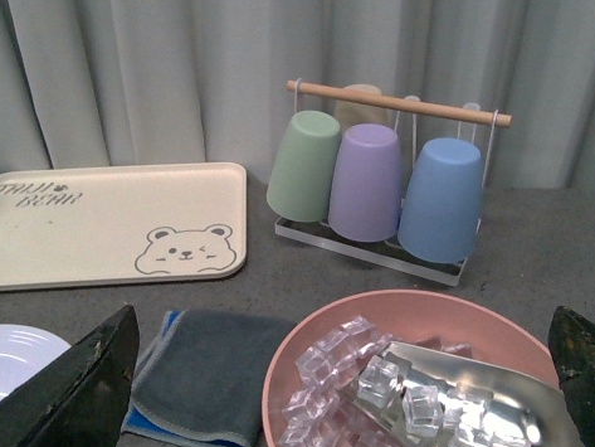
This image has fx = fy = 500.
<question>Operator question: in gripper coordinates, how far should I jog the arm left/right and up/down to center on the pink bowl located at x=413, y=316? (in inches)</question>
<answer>3 in right, 8 in down</answer>
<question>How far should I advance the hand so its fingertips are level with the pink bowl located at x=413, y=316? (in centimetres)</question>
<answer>22 cm</answer>
